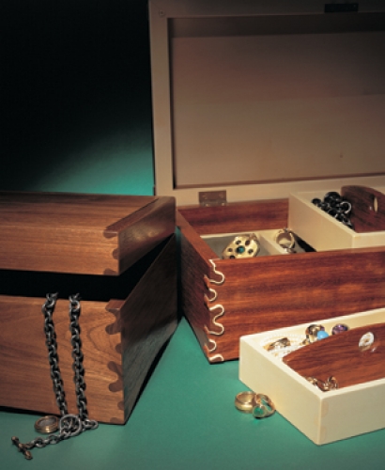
Q1. The silver chain located at (67,419) is how far from the surface at (252,274)? Report lengths in cm.
A1. Roughly 24.0 centimetres

Q2. Determine the distance from the surface at (75,394) to the surface at (359,195). Report lengths in cm.
A2. Roughly 47.7 centimetres

Q3. Tell me how far into the scene the silver chain sits, measured from the camera. Report lengths in cm.
A3. Roughly 86.5 centimetres

Q4. Would you say the surface at (75,394) sits under 100 centimetres away from the camera? Return a boolean.
A4. True

Q5. between the surface at (359,195) and the surface at (260,396) which is further from camera
A5. The surface at (359,195)

Q6. What depth would a depth sensor at the camera report for the surface at (252,274)? Report lengths in cm.
A6. Roughly 93.9 centimetres

